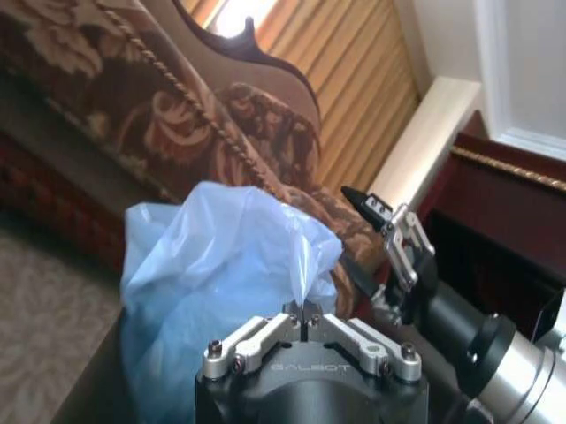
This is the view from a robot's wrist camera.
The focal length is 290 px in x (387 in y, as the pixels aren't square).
- farther item, the point at (541, 268) vs the point at (493, 89): The point at (493, 89)
- relative depth the point at (379, 71) wrt the point at (303, 152): 130 centimeters
- range to the point at (407, 33): 292 centimeters
- the point at (475, 268) z distance from camera: 65 centimeters
- distance camera to the point at (297, 150): 167 centimeters
